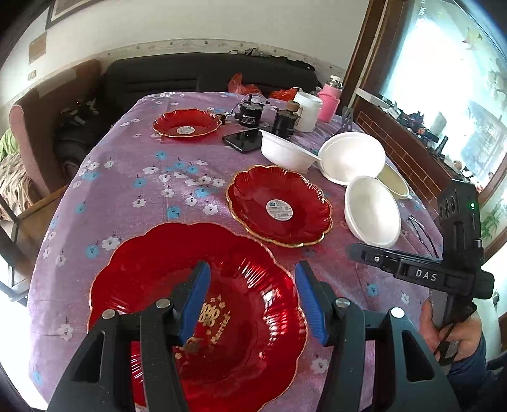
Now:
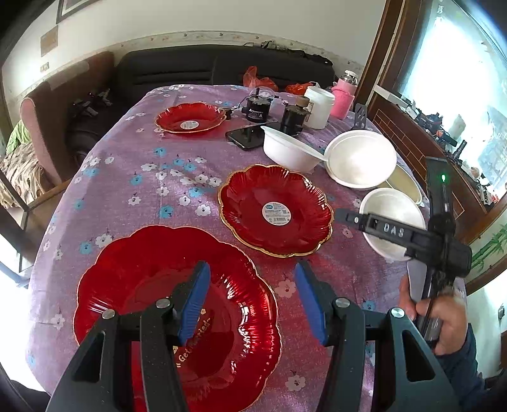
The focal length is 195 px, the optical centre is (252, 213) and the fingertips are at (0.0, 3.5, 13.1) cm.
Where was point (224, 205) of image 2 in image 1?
[233, 203]
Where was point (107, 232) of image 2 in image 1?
[113, 234]
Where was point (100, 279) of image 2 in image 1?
[114, 281]
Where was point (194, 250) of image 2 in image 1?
[211, 245]
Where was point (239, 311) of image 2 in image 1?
[261, 299]
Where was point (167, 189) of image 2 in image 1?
[172, 191]
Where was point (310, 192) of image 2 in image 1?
[309, 189]
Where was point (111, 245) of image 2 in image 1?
[123, 245]
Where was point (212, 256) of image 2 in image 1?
[230, 249]
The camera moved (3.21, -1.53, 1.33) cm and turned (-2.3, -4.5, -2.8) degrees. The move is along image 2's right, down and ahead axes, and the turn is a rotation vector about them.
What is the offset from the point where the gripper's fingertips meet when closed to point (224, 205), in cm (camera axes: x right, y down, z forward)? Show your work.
Same point in image 1: (233, 203)
Lens distortion: small
With the camera's turn undone = (233, 203) rotated by (2.3, 4.5, 2.8) degrees = (249, 195)
Parallax in x = 249 - 224 = 25 px
Pixels from centre = 249 - 252 = -3 px
Depth = (focal length × move right - pixels from centre × move ahead) / parallax = (195 × 3.21 - (-3) × 1.33) / 25 = (625.95 - (-3.99)) / 25 = 629.94 / 25 = 25.2 cm
Right of the camera = (x - centre x) × depth / focal length = (224 - 252) × 25.2 / 195 = -3.6 cm
Down from the camera = (y - centre y) × depth / focal length = (205 - 213) × 25.2 / 195 = -1.0 cm
Offset = (right, down, depth) - fingertips = (-3.6, -1.0, 25.2) - (0.0, 3.5, 13.1) = (-3.6, -4.5, 12.1) cm
Between the fingers? no
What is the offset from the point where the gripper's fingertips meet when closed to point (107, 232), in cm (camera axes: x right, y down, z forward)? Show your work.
Same point in image 1: (113, 234)
Lens distortion: too large to triangulate
Depth ≈ 21.8 cm
Right of the camera ≈ -20.5 cm
Down from the camera ≈ 2.6 cm
Offset = (right, down, depth) - fingertips = (-20.5, 2.6, 21.8) - (0.0, 3.5, 13.1) = (-20.5, -0.9, 8.7) cm
Between the fingers? no
